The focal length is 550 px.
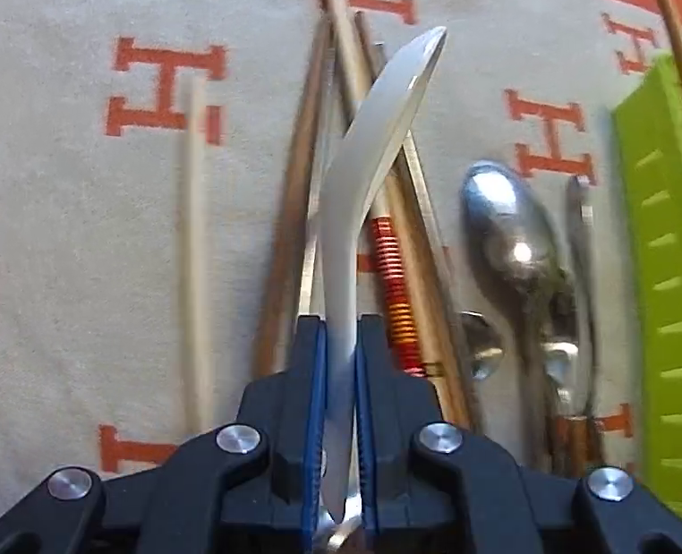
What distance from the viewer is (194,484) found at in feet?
0.234

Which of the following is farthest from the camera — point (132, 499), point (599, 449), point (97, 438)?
point (599, 449)

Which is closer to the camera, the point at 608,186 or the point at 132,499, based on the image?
the point at 132,499

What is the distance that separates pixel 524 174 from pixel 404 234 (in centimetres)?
7.7

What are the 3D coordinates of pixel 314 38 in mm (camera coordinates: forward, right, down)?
(235, -12, -108)

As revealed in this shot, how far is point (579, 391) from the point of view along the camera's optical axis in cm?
23.2

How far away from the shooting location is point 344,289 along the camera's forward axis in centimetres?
11.9

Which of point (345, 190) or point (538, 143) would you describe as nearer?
point (345, 190)

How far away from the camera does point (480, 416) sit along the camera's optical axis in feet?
0.688

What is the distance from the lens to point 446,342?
0.693 ft

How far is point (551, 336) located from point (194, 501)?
0.194m

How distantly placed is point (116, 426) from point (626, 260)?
0.246m

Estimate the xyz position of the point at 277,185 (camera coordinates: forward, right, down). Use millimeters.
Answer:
(217, -26, -36)

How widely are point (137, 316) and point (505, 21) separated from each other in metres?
0.237

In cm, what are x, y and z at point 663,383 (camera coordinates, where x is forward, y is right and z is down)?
(23.3, 15.5, 5.8)

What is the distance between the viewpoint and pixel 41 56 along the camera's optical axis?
19.8 centimetres

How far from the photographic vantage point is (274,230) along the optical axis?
8.41 inches

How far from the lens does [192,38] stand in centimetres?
21.9

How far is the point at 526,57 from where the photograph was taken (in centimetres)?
26.7

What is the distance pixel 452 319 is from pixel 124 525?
0.164 metres

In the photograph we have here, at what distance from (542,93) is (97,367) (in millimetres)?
246

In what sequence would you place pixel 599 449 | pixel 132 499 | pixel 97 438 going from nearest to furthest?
1. pixel 132 499
2. pixel 97 438
3. pixel 599 449

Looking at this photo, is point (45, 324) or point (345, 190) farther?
point (45, 324)
